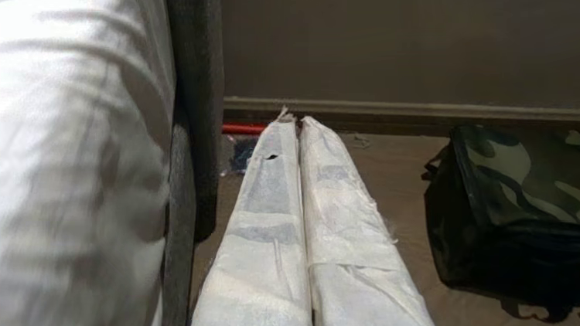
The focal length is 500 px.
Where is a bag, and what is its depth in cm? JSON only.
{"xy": [562, 209], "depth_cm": 68.1}
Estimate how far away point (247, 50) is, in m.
0.86
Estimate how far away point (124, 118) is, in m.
0.33
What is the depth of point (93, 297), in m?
0.26
